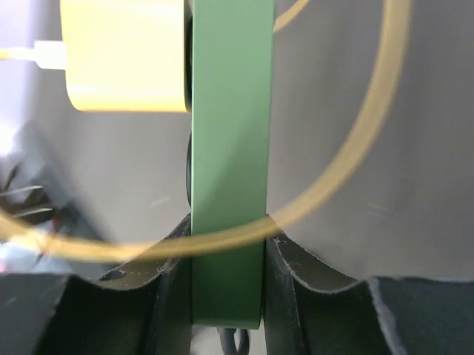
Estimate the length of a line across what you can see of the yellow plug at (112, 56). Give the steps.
Real size ≈ 3.7 cm
Endpoints: (66, 56), (184, 56)
Size in the image = 184 - 66 = 118 px
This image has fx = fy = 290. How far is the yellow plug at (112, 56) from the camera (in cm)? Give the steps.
Depth = focal length · real size / size in the image = 290 · 3.7 / 118 = 9.1 cm
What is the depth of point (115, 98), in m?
0.097
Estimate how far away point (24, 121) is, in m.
0.676
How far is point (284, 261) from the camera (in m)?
0.089
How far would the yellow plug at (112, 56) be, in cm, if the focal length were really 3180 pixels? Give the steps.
Depth = focal length · real size / size in the image = 3180 · 3.7 / 118 = 99.7 cm
